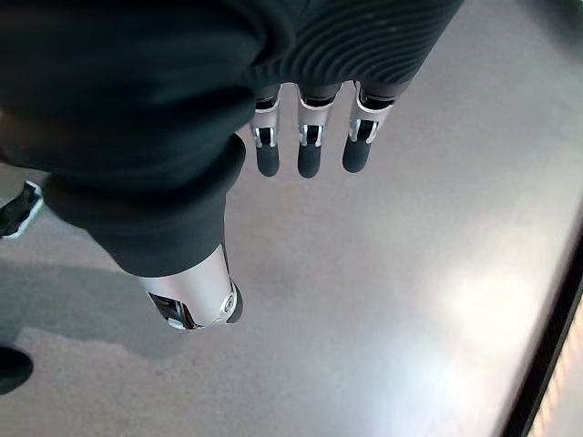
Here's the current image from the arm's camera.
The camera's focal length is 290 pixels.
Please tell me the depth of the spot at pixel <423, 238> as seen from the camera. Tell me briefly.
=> The range from the camera to the spot at pixel <423, 238> is 631 millimeters.
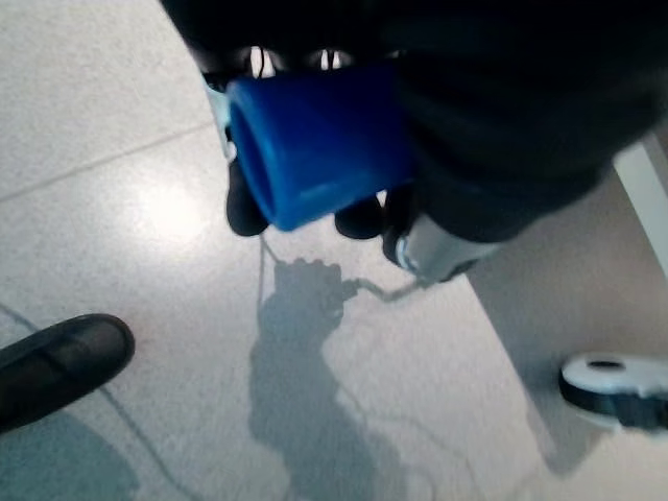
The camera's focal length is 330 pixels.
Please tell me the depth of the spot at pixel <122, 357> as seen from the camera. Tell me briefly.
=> The range from the camera to the spot at pixel <122, 357> is 340 millimeters.
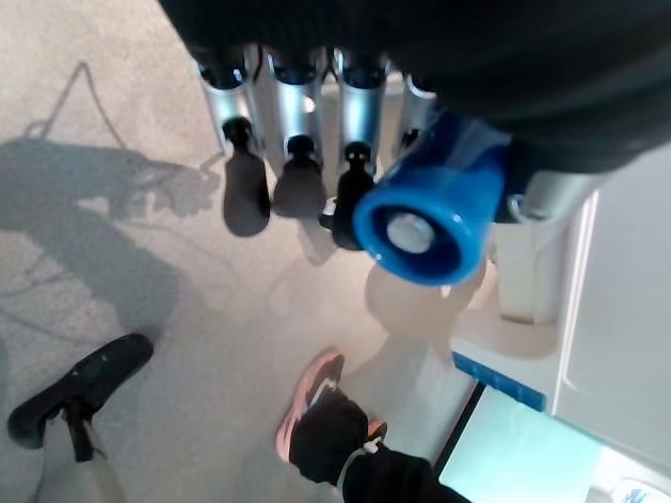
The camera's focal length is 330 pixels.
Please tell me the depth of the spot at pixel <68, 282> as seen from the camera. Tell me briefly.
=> The range from the camera to the spot at pixel <68, 282> is 486 millimeters.
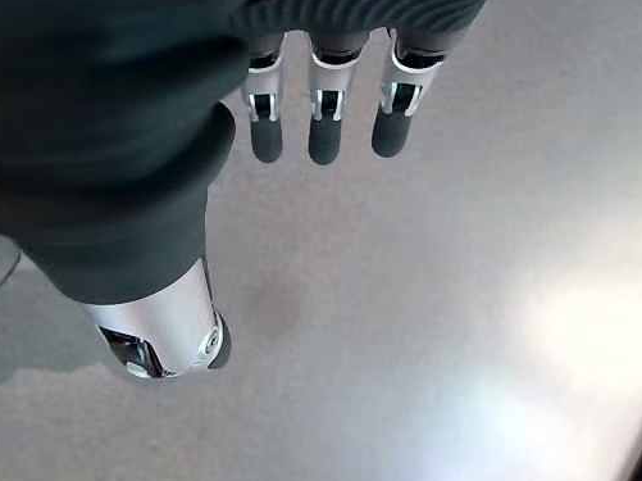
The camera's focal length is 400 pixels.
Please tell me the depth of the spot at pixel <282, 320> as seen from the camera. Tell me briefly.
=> The range from the camera to the spot at pixel <282, 320> is 540 millimeters.
